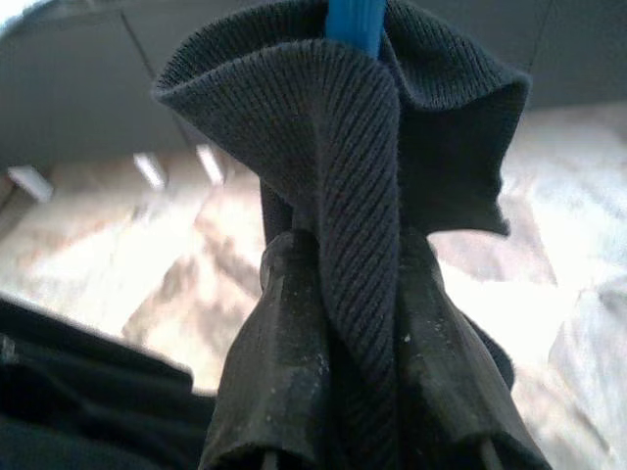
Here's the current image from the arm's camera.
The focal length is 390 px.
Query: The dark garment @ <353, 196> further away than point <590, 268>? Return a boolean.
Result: False
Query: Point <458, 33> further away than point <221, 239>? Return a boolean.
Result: False
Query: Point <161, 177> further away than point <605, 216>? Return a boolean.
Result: True
